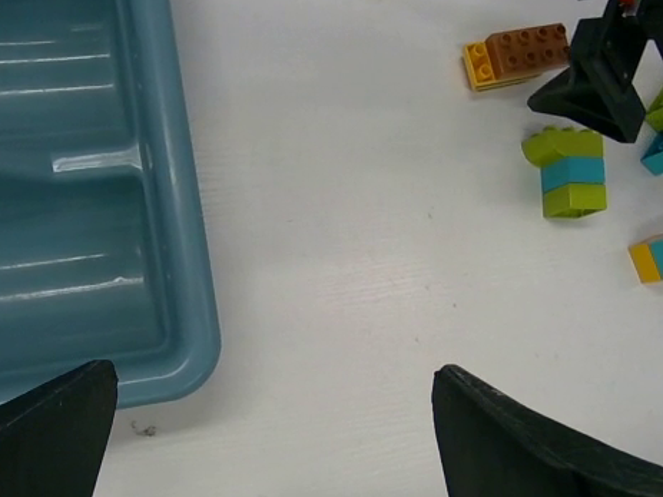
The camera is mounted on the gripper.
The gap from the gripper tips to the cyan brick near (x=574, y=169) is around 14 inches.
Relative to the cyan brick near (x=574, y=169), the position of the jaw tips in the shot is lower.
